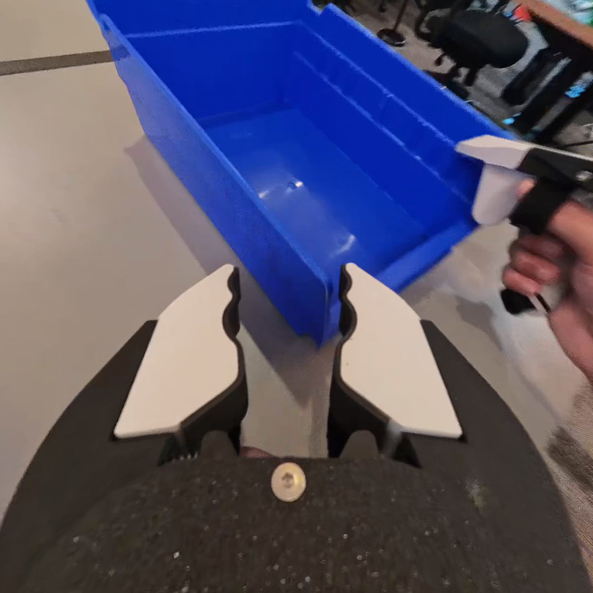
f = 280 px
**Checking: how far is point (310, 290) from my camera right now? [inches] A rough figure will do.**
about 6in

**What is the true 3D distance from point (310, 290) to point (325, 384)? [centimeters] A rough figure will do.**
about 9cm

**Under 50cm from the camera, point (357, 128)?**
yes

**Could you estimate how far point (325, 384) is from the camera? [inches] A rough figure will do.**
about 8in

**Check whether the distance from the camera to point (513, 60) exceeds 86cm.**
yes

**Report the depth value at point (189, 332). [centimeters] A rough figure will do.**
about 9cm

